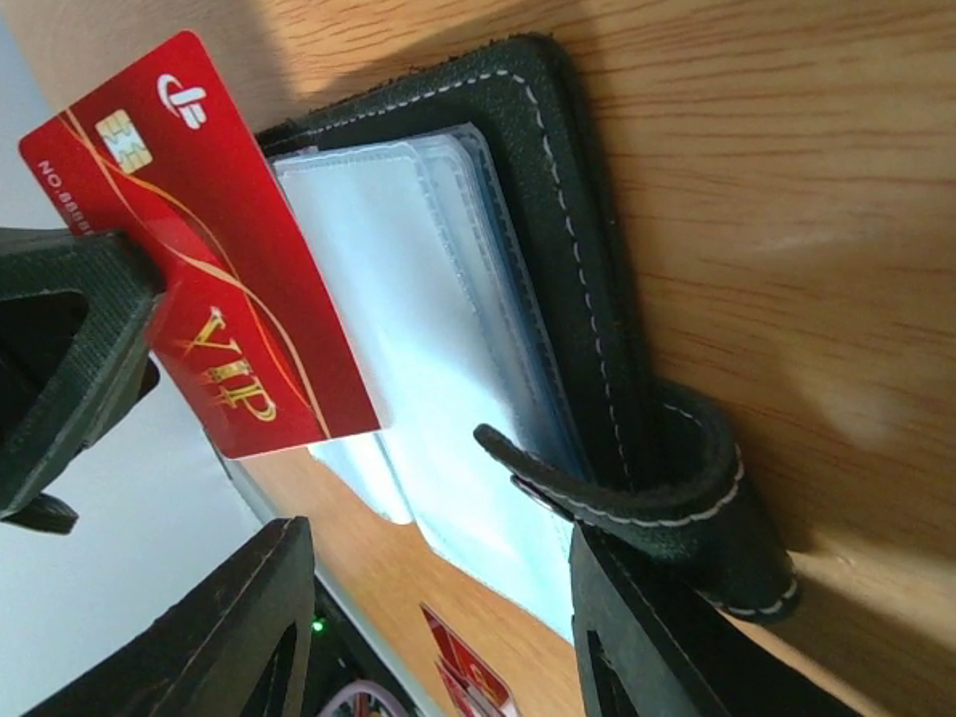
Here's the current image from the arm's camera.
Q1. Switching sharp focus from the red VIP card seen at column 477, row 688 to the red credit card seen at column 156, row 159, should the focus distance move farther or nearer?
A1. nearer

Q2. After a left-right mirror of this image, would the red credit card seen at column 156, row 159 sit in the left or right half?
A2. right

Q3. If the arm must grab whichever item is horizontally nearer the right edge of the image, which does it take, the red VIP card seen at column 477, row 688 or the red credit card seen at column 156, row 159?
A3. the red VIP card

